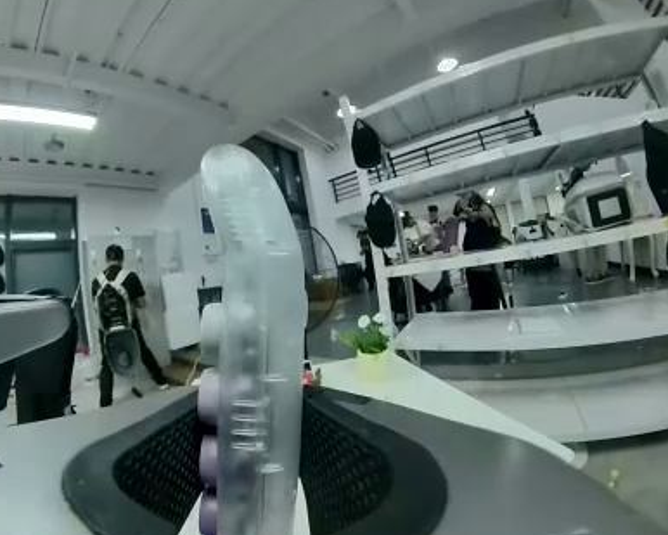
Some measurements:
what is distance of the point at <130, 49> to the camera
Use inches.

approx. 45 in

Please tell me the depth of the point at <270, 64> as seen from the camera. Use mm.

approx. 1886 mm

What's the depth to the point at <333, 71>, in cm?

approx. 192 cm

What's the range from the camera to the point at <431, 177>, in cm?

approx. 119 cm

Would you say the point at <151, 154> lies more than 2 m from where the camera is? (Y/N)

Y

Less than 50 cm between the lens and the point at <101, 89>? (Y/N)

N

